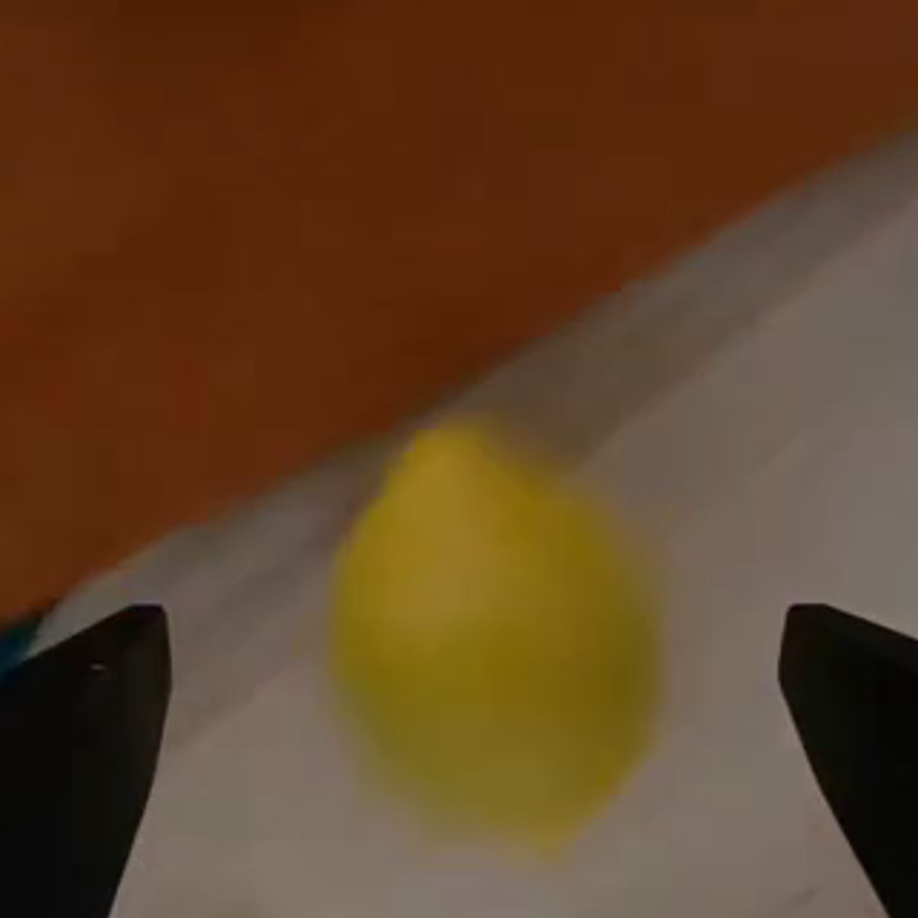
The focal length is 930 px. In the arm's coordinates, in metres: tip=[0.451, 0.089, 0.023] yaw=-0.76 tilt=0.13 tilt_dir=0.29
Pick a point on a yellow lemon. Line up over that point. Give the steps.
Yellow lemon: pixel (501, 570)
Where the gripper would land: (466, 611)
Error right in the picture: about 0.005 m
Error up in the picture: about 0.005 m
Picture right, in the arm's axes = (cos(yaw), sin(yaw)) = (cos(-0.76), sin(-0.76)) = (0.725, -0.689)
Picture up, in the arm's axes = (-sin(yaw), cos(yaw)) = (0.689, 0.725)
Move = error right * picture right + error up * picture up = 0.005 * (0.725, -0.689) + 0.005 * (0.689, 0.725) = (0.007, 0.000) m
Goal = tip + move = (0.451, 0.089) + (0.007, 0.000) = (0.458, 0.089) m
Distance to move = sqrt(0.007^2 + 0.000^2) = 0.007 m
Lined up already (within 0.02 m)? 0.007 < 0.02, so yes
